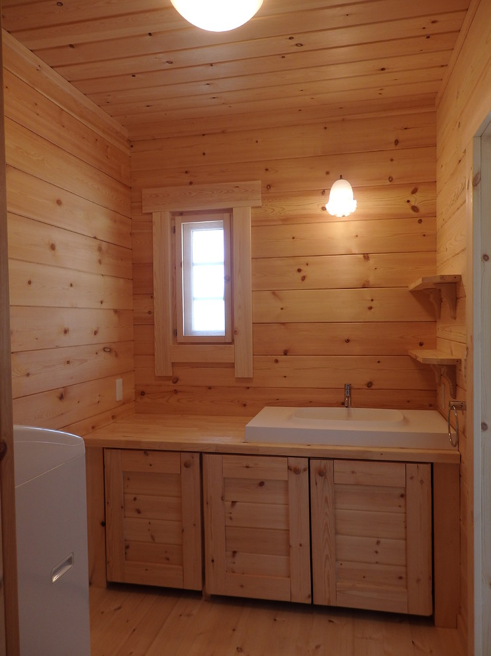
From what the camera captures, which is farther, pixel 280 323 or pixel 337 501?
pixel 280 323

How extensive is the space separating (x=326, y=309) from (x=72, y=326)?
4.29ft

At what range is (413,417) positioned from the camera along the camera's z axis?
240cm

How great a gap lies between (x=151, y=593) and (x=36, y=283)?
1.56 meters

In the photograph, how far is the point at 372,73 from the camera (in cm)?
227

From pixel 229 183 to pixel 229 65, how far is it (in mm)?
699

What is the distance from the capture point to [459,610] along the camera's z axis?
2037mm

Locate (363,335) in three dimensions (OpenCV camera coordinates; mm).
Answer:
(633, 41, 2662)

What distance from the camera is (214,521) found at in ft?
7.53

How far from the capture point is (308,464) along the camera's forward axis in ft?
7.19

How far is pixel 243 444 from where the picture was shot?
2.24 m

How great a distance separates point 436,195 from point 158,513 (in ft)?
6.92

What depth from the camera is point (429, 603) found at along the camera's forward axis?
6.86 feet

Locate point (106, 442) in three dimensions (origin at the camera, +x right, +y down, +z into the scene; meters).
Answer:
(-0.66, 0.55, 2.38)

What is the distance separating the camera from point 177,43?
1.99m

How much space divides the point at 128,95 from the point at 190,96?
31 cm

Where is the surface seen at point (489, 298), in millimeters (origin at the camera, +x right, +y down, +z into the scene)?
(854, -103, 1739)

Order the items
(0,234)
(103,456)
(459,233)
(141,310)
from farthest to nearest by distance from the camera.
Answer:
(141,310) → (103,456) → (459,233) → (0,234)

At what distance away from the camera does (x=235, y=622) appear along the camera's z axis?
2156 millimetres

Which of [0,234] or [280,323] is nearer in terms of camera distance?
[0,234]

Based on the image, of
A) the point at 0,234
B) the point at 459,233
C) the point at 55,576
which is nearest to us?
the point at 0,234

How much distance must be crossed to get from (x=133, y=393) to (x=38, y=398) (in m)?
0.93
